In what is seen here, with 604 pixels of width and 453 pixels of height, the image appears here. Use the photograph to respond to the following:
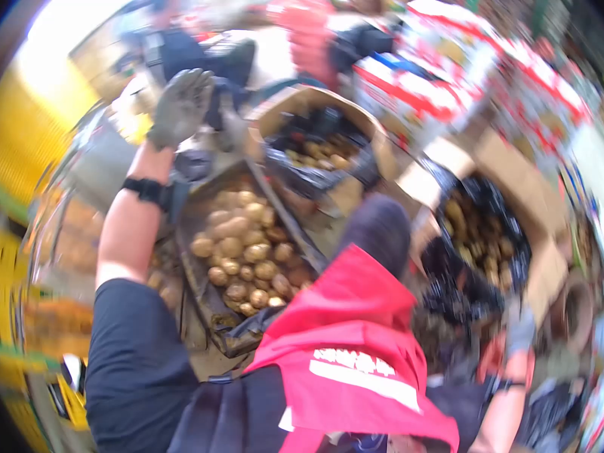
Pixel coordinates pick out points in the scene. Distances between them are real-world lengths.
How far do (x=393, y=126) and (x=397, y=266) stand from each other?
84.5 cm

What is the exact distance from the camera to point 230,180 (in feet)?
3.30

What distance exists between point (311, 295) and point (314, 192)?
0.38m

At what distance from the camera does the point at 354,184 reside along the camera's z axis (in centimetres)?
73.3

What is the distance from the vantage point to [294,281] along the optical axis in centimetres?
83.0

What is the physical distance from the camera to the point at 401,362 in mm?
353

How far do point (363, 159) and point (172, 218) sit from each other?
0.64 meters

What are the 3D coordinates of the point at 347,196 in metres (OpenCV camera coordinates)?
(0.148, -0.099, 0.751)

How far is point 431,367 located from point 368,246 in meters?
0.63

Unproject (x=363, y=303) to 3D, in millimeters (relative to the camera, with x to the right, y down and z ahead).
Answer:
(121, 152, 429)

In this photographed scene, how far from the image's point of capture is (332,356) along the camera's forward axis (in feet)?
1.17

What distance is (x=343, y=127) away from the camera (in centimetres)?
91.2

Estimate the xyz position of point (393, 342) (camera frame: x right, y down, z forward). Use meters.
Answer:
(0.171, 0.220, 0.376)

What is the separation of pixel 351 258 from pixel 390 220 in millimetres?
104

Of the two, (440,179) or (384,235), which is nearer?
(384,235)

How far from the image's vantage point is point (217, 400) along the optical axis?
0.532 ft

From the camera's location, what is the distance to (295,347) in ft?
1.26

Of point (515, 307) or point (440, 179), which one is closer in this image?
point (515, 307)

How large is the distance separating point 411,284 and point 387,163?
18.31 inches

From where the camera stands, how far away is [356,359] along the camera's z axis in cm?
35.7
